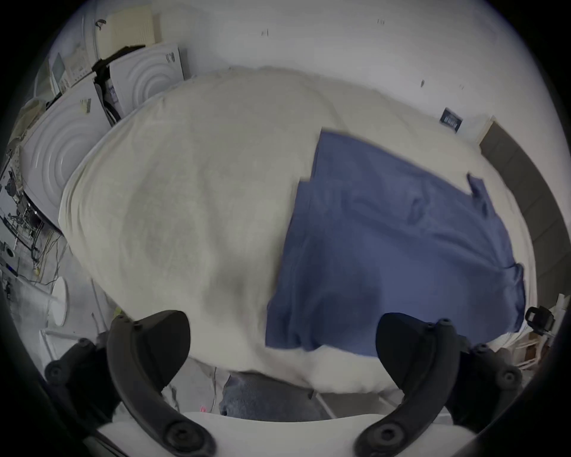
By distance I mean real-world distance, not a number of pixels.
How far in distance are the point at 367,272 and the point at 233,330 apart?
144 mm

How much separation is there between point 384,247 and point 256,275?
5.73 inches

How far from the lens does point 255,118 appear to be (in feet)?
0.951

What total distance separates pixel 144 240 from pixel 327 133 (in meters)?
0.332

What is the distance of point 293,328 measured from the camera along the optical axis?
0.133 meters

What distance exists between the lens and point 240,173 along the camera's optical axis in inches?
8.38

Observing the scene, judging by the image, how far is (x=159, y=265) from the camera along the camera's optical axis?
149mm

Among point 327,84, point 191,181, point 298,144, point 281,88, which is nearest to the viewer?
point 191,181

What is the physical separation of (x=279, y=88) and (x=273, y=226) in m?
0.494

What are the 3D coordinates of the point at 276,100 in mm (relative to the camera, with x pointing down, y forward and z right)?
(-325, 345, -24)

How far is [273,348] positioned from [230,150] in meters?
0.264

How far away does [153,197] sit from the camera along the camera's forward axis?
191 mm

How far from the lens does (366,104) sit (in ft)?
1.333

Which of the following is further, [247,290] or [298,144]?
[298,144]

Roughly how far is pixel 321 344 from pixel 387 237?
140mm

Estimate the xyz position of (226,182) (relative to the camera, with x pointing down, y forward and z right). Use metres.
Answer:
(-0.060, 0.204, -0.077)

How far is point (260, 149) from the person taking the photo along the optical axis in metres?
0.238

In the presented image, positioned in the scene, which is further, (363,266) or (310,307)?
(363,266)

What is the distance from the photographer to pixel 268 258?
16.2 cm

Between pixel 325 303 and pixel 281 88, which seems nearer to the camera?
pixel 325 303

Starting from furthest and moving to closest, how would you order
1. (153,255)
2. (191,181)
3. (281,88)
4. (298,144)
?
(281,88) > (298,144) > (191,181) > (153,255)

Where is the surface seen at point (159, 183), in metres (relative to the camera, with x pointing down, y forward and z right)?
(-0.070, 0.203, -0.190)

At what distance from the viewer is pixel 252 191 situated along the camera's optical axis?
199 millimetres
